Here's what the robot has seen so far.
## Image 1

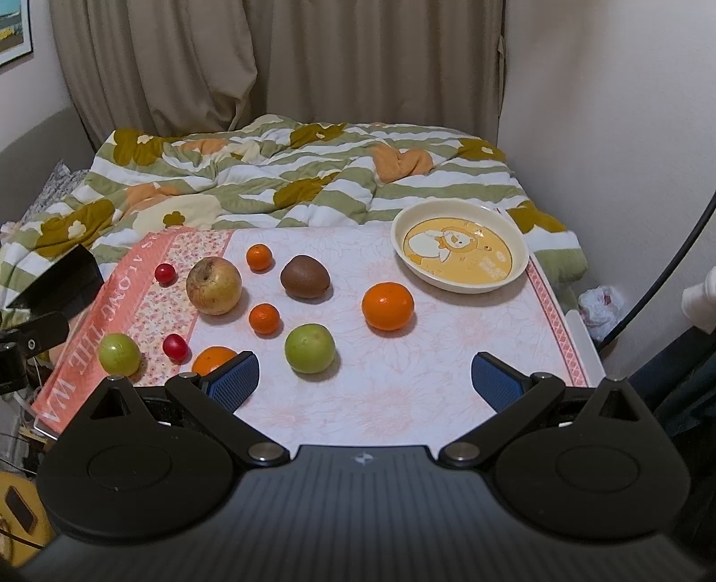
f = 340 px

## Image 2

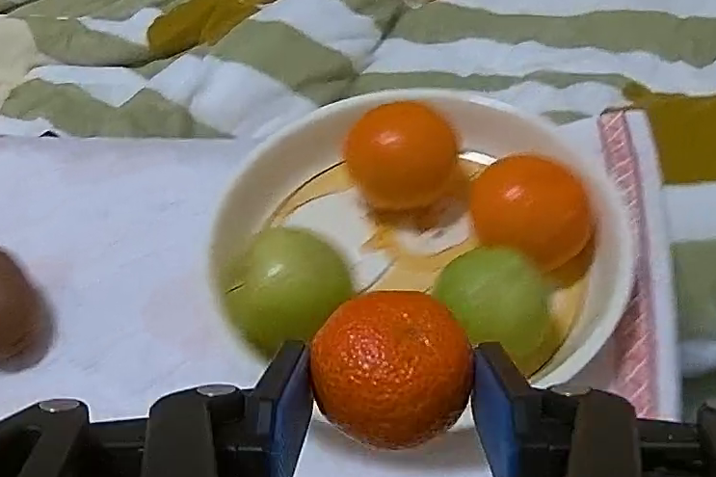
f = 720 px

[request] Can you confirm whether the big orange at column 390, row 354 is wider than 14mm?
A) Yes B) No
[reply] A) Yes
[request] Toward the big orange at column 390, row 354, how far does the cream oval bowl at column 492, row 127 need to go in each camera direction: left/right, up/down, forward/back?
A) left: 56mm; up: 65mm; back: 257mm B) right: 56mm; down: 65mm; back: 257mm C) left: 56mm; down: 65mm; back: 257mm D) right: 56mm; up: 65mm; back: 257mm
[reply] C) left: 56mm; down: 65mm; back: 257mm
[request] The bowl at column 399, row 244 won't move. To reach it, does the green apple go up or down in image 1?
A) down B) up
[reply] B) up
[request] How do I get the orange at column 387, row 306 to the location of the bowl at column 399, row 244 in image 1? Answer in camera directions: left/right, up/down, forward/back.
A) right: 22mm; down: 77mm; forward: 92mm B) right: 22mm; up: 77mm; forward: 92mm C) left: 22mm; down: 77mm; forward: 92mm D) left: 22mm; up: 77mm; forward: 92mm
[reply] B) right: 22mm; up: 77mm; forward: 92mm
